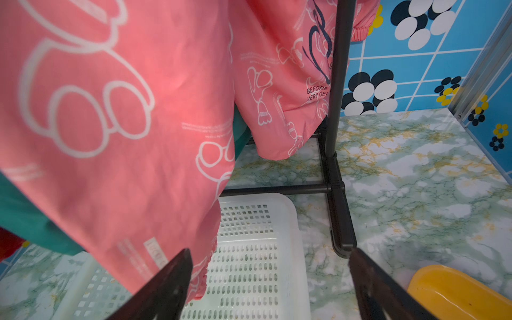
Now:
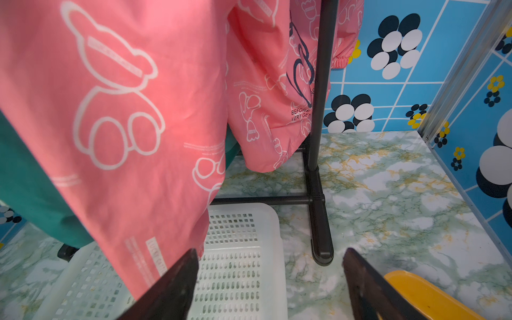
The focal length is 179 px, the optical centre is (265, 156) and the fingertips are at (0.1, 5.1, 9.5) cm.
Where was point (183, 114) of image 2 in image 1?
[174, 81]
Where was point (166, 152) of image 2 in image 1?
[160, 135]
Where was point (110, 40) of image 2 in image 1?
out of view
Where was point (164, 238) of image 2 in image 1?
[167, 237]
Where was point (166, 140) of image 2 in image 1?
[159, 120]
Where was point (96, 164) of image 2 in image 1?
[65, 151]
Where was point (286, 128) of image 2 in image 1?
[301, 110]
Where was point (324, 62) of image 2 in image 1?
[345, 30]
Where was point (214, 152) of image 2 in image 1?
[219, 135]
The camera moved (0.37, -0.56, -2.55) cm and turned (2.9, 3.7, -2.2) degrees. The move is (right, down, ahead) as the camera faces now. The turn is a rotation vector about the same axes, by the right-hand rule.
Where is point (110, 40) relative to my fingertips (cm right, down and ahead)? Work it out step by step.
In image 1: out of view, so can't triangulate
Depth: about 9.4 cm
Right of the camera: about -8.2 cm
Down from the camera: about -5.7 cm
Offset = (right, down, depth) - fingertips = (-8.2, -5.7, 9.4) - (0.1, 5.1, 9.5) = (-8.3, -10.8, -0.1) cm
Would closing now pinch that exact spot? no
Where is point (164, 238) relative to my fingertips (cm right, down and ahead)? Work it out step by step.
In image 1: (167, 237)
Lens distortion: small
Corrected for the turn = (167, 237) rotated by (-2.9, -3.7, 2.2) degrees = (145, 247)
Disparity in x = 145 - 164 = -19 px
Pixels from centre = 145 - 265 = -120 px
Depth = (focal length * move right - pixels from centre * move ahead) / disparity = (179 * 0.37 - (-120) * (-2.55)) / (-19) = (66.23 - 306) / (-19) = -239.77 / (-19) = 12.6 cm
Right of the camera: about -7.1 cm
Down from the camera: about 5.4 cm
Offset = (right, down, depth) - fingertips = (-7.1, 5.4, 12.6) - (0.1, 5.1, 9.5) = (-7.2, 0.3, 3.1) cm
Would closing now pinch that exact spot? no
